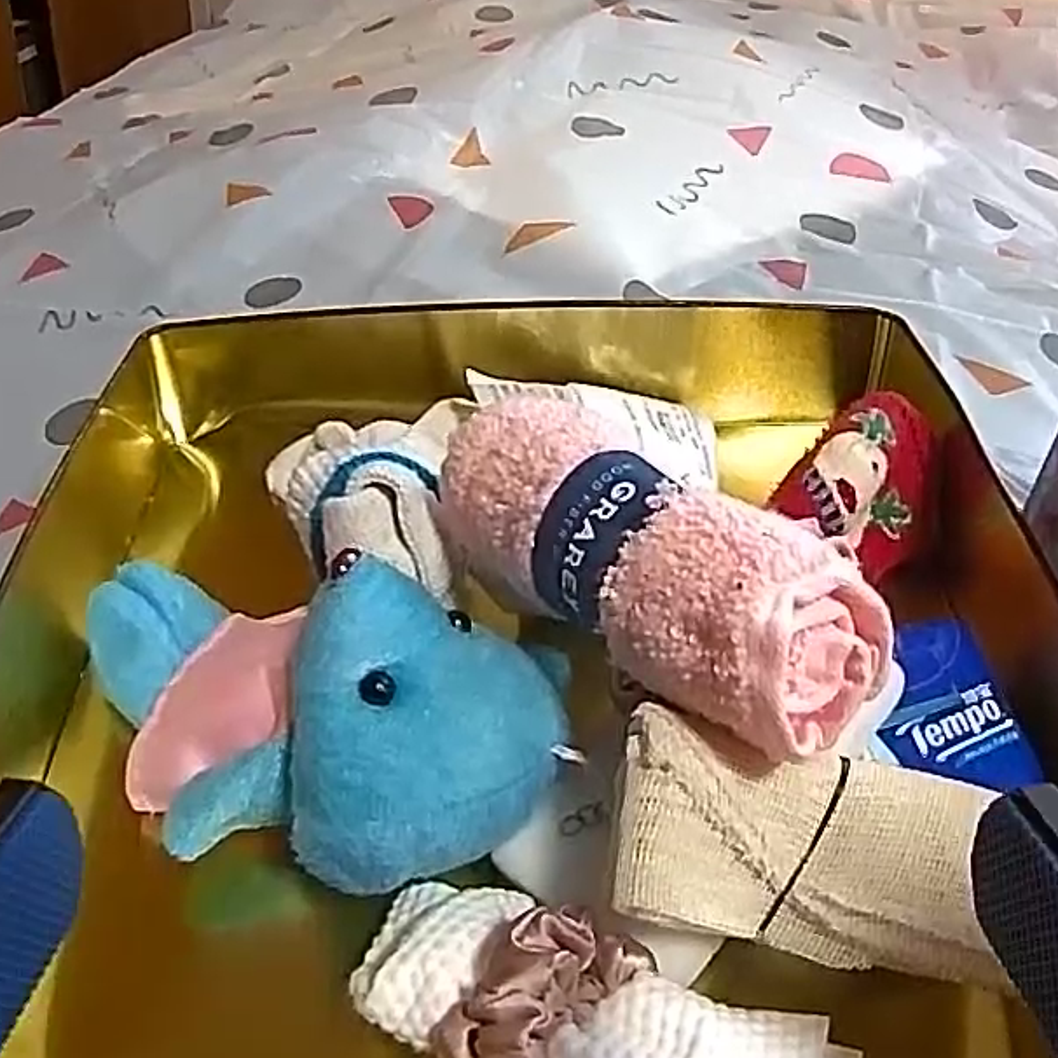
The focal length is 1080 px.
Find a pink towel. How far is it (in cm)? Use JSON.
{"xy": [730, 610], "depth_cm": 19.5}
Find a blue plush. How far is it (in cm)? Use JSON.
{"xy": [421, 735], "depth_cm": 22.1}
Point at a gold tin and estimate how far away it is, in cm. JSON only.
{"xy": [187, 1036], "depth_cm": 21.5}
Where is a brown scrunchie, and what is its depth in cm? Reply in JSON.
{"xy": [547, 964], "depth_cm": 18.9}
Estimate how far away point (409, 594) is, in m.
0.237
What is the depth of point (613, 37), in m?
0.651
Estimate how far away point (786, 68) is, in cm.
64.7
